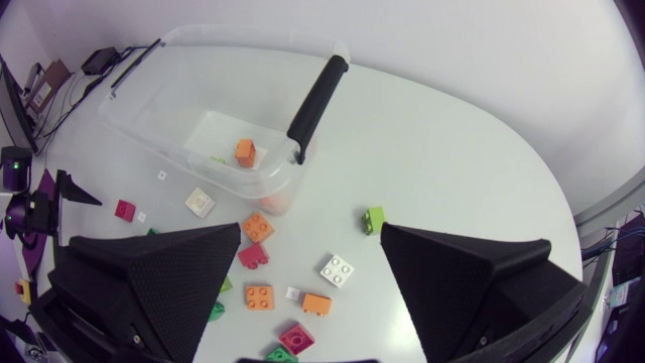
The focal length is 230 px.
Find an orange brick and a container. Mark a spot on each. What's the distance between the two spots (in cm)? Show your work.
Orange brick: at (258, 230), depth ≈ 28.5 cm
Container: at (225, 85), depth ≈ 33.4 cm
Offset across the image ≈ 22.7 cm
Depth offset = 33.4 - 28.5 = 4.9 cm
Straight-line distance = √(offset across the image² + depth offset²) = √(22.7² + 4.9²) = 23.2 cm
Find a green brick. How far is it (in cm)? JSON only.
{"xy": [278, 356], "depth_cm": 21.0}
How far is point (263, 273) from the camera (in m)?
0.277
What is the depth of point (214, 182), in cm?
15.8
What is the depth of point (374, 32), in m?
0.398
